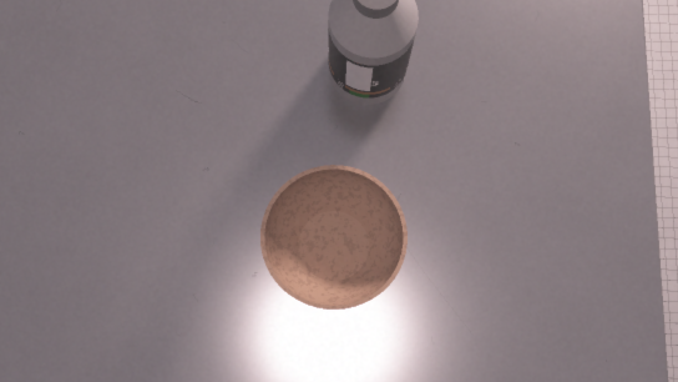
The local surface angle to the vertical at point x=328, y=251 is 90 degrees.
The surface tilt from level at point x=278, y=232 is 57 degrees.
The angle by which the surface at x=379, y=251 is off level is 48 degrees.
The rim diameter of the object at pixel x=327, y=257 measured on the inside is 96 mm.
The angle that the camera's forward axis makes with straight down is 14 degrees.
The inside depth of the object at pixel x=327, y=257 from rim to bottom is 38 mm.
